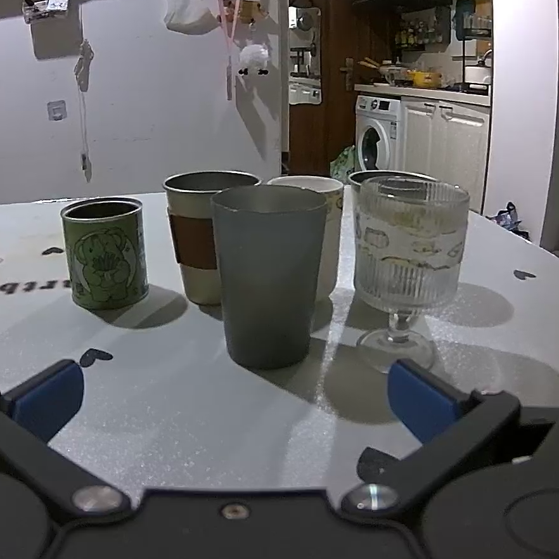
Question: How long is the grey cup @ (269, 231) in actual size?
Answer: Approximately 5.0 in

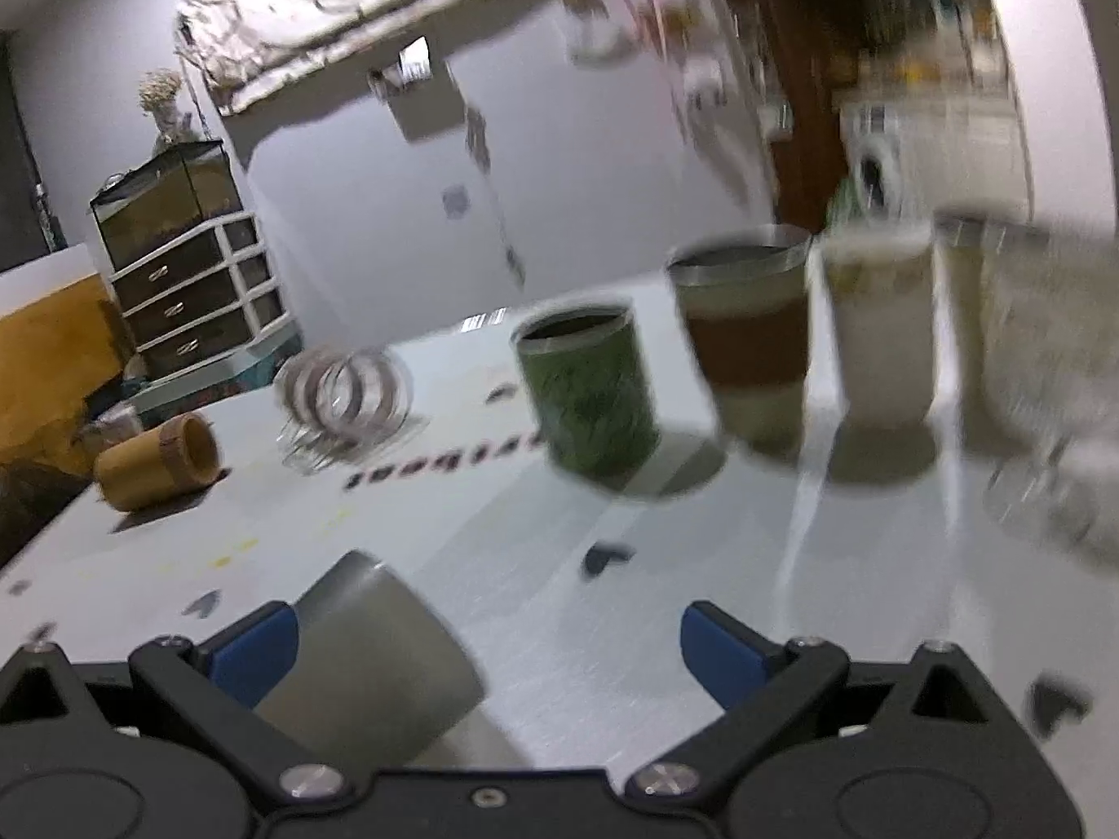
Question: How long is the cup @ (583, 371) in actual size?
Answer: Approximately 4.0 in

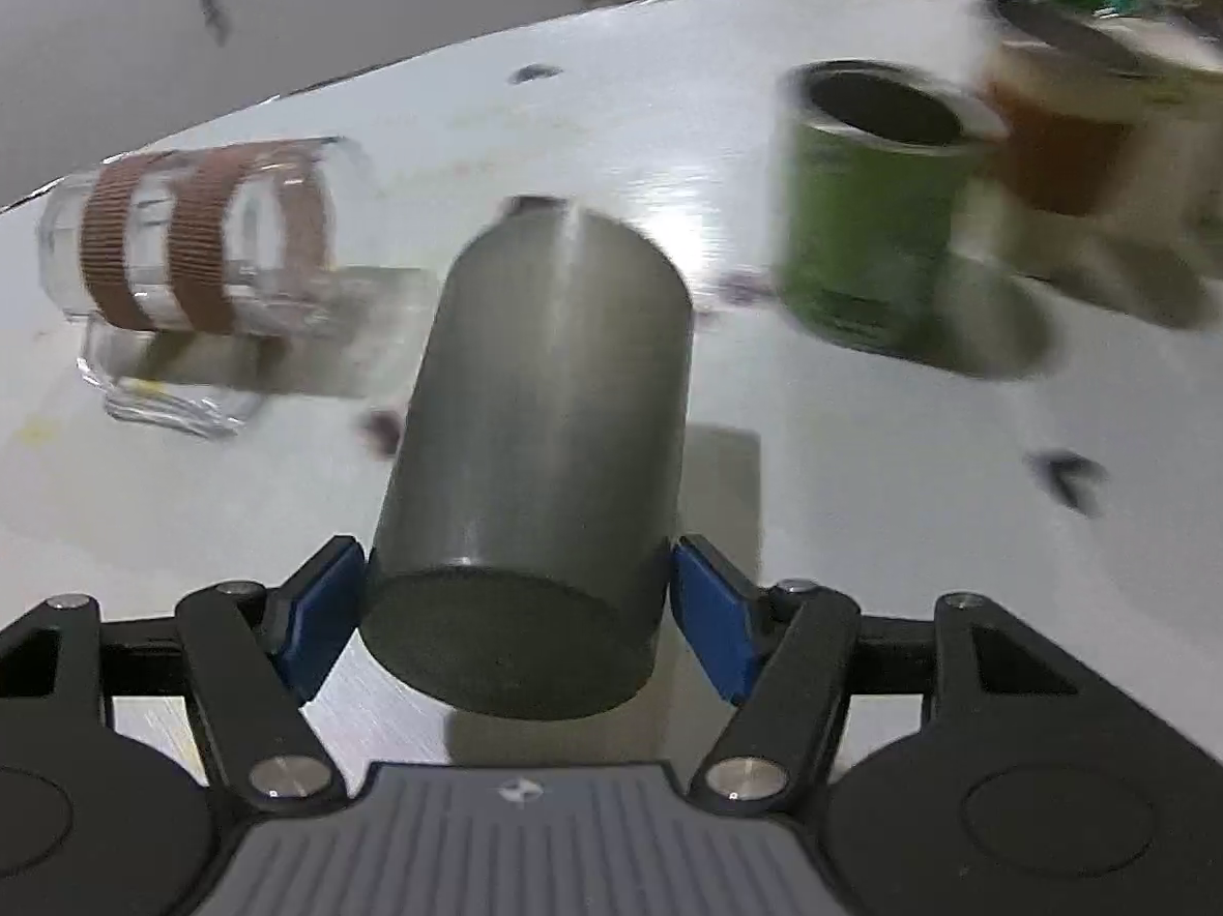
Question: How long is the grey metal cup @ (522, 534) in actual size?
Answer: Approximately 4.1 in

